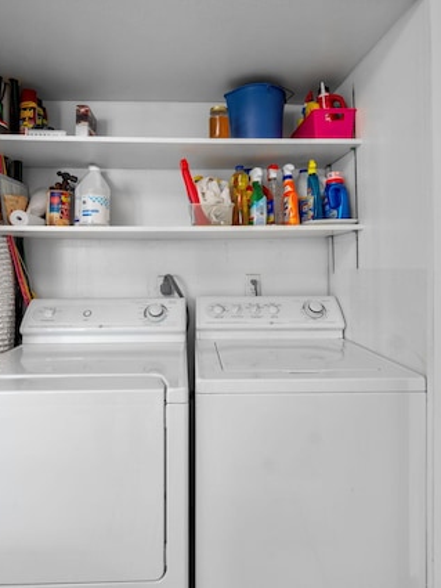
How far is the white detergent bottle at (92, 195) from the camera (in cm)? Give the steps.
Edge pixels: (93, 164), (92, 225)
Real size ≈ 27.2 cm
Apparent size = √((93 - 92)² + (225 - 164)²) = 61 px
Focal length ≈ 390 px
Depth = focal length × real size / apparent size = 390 × 27.2 / 61 = 173.9 cm
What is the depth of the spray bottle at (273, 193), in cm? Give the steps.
Edge pixels: (271, 163), (275, 224)
Real size ≈ 28.7 cm
Apparent size = √((275 - 271)² + (224 - 163)²) = 61 px
Depth = focal length × real size / apparent size = 390 × 28.7 / 61 = 183.5 cm
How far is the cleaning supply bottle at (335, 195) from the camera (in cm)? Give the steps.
Edge pixels: (336, 171), (338, 219)
Real size ≈ 21.4 cm
Apparent size = √((338 - 336)² + (219 - 171)²) = 48 px
Depth = focal length × real size / apparent size = 390 × 21.4 / 48 = 173.9 cm
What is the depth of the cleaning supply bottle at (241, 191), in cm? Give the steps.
Edge pixels: (240, 165), (240, 225)
Real size ≈ 27.7 cm
Apparent size = 225 - 165 = 60 px
Depth = focal length × real size / apparent size = 390 × 27.7 / 60 = 180.1 cm
